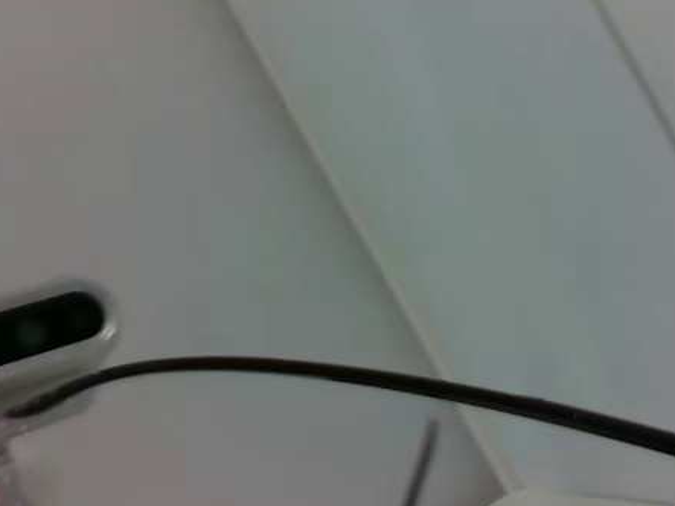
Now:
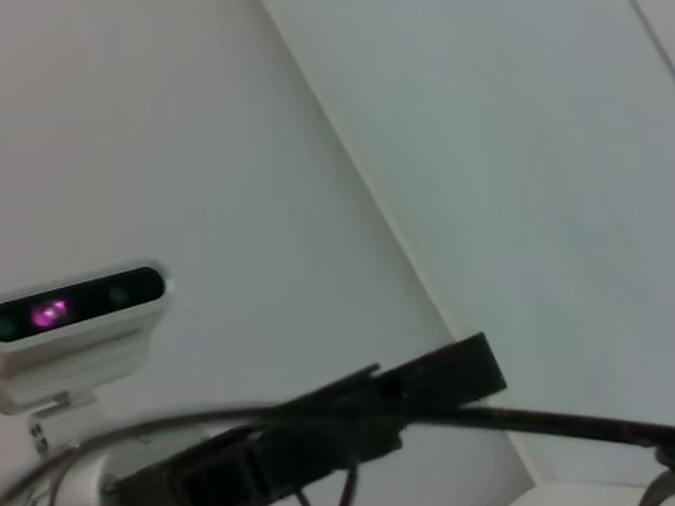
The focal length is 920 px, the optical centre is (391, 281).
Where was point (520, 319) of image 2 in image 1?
[492, 326]
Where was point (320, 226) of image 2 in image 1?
[291, 229]
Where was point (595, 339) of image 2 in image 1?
[567, 348]
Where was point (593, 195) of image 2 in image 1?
[566, 205]
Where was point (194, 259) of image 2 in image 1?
[160, 263]
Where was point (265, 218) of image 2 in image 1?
[235, 221]
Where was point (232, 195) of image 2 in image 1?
[200, 198]
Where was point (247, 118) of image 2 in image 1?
[217, 118]
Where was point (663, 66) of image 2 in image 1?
[637, 77]
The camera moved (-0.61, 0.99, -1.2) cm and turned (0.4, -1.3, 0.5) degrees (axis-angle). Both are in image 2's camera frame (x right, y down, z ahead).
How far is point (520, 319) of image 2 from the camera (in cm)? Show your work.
Same point in image 1: (492, 326)
Lens distortion: small
With the camera's turn undone = (492, 326) rotated by (-0.4, 1.3, -0.5) degrees = (514, 332)
Shift in y = 332 − 319 = 13 px
Pixels from centre = 332 − 281 = 51 px
Depth = (focal length × move down − pixels from centre × move ahead) / shift = (920 × 0.99 − 51 × (-1.2)) / 13 = (910.8 − (-61.2)) / 13 = 972 / 13 = 74.8 cm
